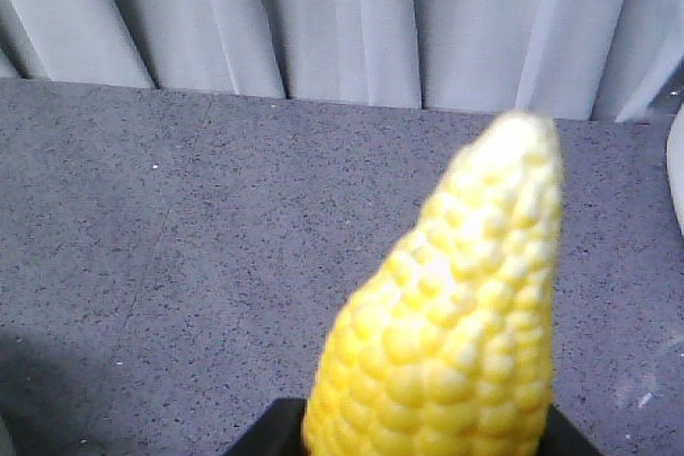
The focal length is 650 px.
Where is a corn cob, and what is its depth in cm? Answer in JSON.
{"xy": [431, 396], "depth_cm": 9.1}
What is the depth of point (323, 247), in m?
0.514
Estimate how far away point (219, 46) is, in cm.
58.1
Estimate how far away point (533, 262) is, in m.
0.095
